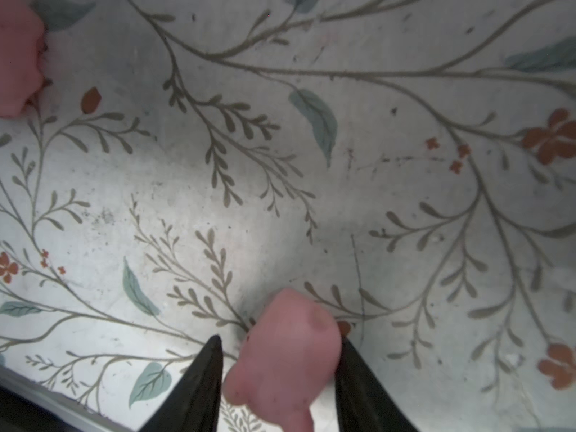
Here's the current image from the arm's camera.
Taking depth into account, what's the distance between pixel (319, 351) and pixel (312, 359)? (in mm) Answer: 3
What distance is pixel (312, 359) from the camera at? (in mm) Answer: 79
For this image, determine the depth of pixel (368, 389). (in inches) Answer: 2.8
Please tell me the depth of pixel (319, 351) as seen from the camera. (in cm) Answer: 8.0
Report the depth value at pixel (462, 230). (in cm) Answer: 8.5
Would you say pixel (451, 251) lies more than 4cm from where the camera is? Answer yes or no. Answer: Yes
